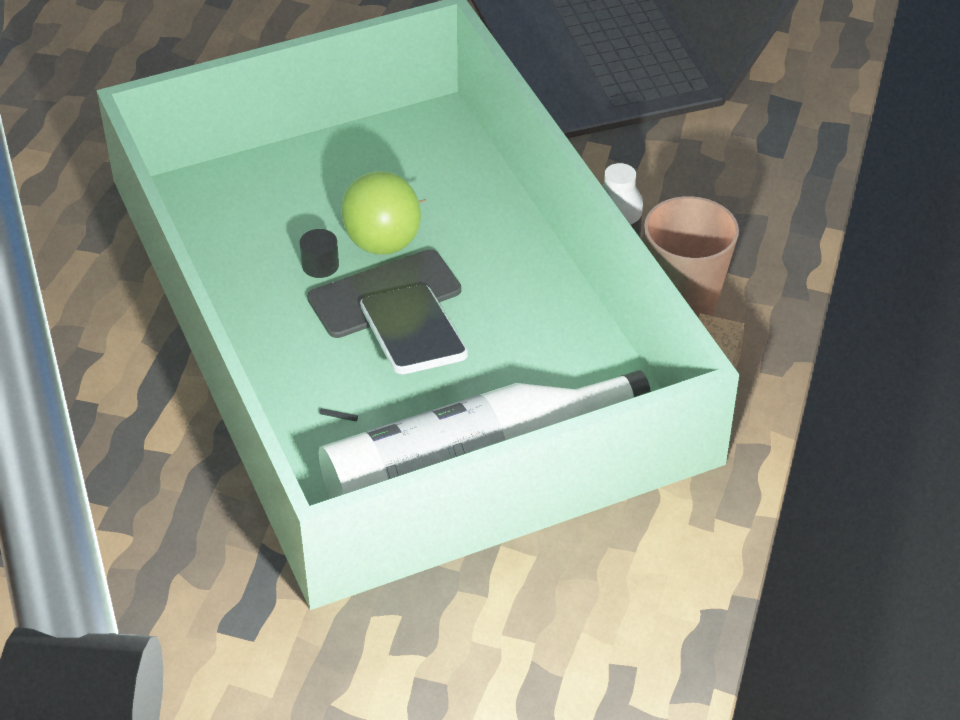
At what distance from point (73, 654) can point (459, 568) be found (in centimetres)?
61.5

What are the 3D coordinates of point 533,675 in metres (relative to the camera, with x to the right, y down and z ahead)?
(0.044, 0.260, 1.527)

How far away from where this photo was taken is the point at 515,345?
178.0cm

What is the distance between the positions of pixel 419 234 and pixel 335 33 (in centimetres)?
23.2

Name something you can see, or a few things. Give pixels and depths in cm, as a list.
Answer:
- phone (384,278): 183.2 cm

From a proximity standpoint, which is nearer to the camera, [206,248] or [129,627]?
[129,627]

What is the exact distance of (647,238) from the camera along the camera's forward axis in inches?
68.12

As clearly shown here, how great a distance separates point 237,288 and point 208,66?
23.7 centimetres

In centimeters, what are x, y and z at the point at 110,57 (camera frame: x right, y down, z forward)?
(-41.7, -34.1, 209.3)

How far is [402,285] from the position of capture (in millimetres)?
1825

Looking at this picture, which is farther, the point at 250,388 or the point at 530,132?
the point at 530,132

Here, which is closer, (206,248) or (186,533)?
(186,533)

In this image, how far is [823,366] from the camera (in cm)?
271.5

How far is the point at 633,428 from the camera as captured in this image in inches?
62.39

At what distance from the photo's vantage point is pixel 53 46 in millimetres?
2107

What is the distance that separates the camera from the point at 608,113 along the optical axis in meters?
2.005

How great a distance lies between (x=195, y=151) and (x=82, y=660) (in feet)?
3.314

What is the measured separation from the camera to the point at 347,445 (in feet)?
5.235
